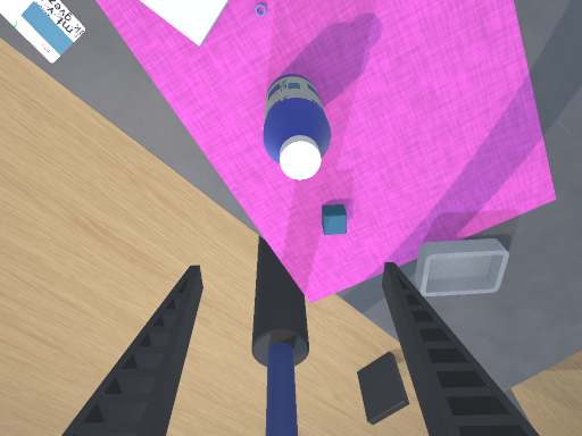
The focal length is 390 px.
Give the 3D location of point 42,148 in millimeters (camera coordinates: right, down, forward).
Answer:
(-898, -253, 1421)

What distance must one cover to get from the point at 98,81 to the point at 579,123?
540 millimetres

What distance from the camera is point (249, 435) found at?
7.849ft

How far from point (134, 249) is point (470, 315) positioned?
55.45 inches

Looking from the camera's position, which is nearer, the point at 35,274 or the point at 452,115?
the point at 452,115

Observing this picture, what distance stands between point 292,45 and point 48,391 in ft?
7.950

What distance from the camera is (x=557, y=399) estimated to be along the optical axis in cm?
231.0

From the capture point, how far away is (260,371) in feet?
6.868

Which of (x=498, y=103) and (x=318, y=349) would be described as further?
(x=318, y=349)

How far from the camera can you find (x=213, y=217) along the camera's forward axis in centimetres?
159.4

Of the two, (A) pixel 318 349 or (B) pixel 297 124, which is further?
(A) pixel 318 349

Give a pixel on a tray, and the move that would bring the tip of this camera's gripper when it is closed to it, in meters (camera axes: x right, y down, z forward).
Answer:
(460,268), offset (0.240, 0.048, 0.396)

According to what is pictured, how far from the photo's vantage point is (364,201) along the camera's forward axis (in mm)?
500

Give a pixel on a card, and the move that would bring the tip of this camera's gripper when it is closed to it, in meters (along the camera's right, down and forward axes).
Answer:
(43, 24), offset (-0.243, -0.213, 0.222)

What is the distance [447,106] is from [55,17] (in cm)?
41.4

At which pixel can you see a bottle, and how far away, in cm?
(296, 126), 30.0 cm

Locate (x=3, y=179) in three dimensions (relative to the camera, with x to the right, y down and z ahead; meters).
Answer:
(-1.080, -0.143, 1.479)

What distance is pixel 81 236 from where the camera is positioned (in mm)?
1620

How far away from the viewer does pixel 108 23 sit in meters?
0.387

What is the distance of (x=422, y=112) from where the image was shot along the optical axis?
0.443 m

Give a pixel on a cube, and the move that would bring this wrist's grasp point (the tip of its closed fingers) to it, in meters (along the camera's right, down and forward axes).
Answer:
[333,219], offset (0.051, -0.022, 0.317)
